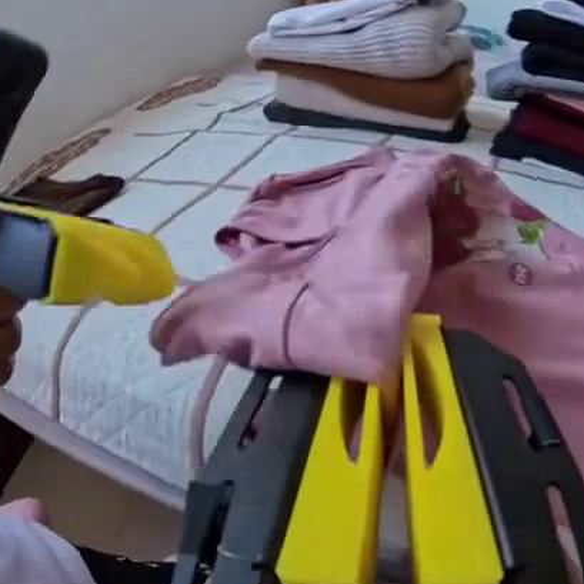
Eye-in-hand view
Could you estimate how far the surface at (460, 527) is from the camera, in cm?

5.6 centimetres.

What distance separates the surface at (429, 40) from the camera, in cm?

About 54.3 centimetres from the camera.

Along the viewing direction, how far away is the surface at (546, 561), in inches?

Roughly 1.8 inches.

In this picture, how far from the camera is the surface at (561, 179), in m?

Approximately 0.518 metres.

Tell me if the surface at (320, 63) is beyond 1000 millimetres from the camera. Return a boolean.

False

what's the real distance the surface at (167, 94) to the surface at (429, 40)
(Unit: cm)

Roughly 85.3 centimetres in a straight line.

